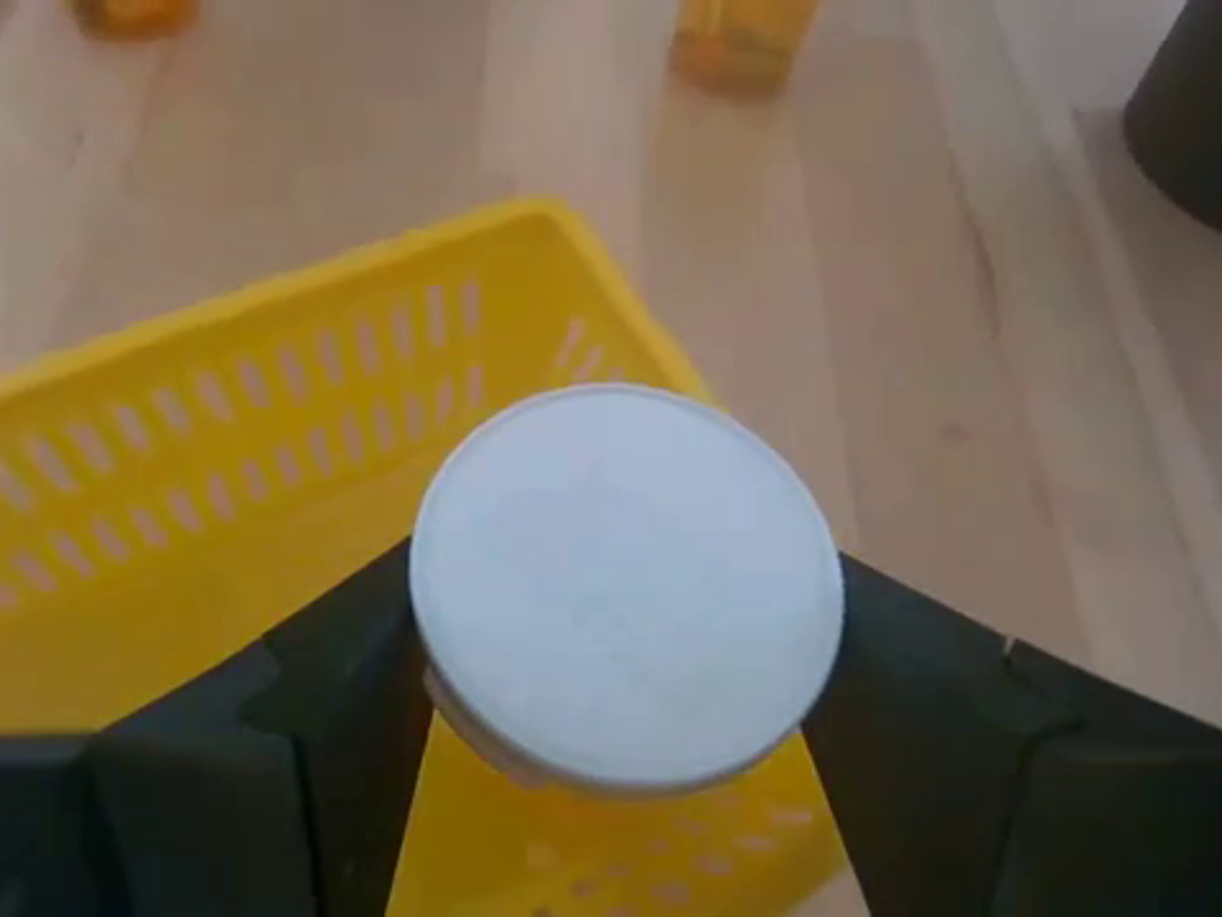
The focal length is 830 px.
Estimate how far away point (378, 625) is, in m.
0.08
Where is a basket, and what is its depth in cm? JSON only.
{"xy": [21, 551], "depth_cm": 14.0}
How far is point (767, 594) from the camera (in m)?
0.09
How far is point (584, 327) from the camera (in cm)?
15.1
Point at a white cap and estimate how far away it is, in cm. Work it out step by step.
Position in the image: (625, 576)
Endpoints: (451, 454), (801, 717)
Size in the image = √((801 - 451)² + (717 - 454)²) = 438 px
Real size ≈ 4.6 cm
Distance = focal length × real size / size in the image = 830 × 4.6 / 438 = 8.7 cm
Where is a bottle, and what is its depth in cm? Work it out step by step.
Position in the image: (716, 52)
Endpoints: (673, 47), (798, 47)
Size in the image = 798 - 673 = 125 px
Real size ≈ 3.7 cm
Distance = focal length × real size / size in the image = 830 × 3.7 / 125 = 24.6 cm
